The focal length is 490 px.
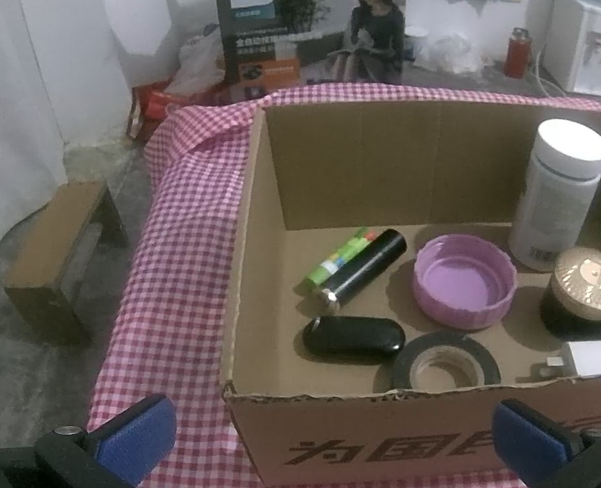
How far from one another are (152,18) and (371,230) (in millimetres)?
1138

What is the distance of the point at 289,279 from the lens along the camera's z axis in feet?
1.154

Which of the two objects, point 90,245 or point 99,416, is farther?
point 90,245

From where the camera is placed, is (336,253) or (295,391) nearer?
(295,391)

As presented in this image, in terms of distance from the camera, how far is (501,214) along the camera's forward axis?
37.3 cm

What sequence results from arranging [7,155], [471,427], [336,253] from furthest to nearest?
1. [7,155]
2. [336,253]
3. [471,427]

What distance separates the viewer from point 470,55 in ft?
4.178

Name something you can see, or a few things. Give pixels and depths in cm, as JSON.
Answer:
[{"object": "black tube", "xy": [365, 270], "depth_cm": 33.4}, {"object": "black case", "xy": [351, 336], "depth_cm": 30.3}, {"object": "gold-lidded jar", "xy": [586, 290], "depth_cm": 28.0}, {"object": "small wooden stool", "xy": [66, 260], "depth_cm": 79.8}, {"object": "white adapter", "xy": [599, 357], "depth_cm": 25.4}, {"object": "tape roll", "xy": [444, 369], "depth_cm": 29.0}]

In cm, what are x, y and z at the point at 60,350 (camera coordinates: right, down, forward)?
(-46.4, 19.4, 85.3)

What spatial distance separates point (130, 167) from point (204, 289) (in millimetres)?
942

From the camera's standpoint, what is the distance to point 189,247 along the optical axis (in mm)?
371

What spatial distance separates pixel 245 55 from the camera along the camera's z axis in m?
0.933

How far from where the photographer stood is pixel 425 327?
31.8 centimetres

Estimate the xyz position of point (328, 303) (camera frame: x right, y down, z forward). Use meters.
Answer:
(0.018, 0.039, 0.322)

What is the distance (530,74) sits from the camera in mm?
1327

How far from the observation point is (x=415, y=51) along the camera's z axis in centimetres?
128.0

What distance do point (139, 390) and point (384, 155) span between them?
22.5cm

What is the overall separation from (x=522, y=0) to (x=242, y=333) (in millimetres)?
1474
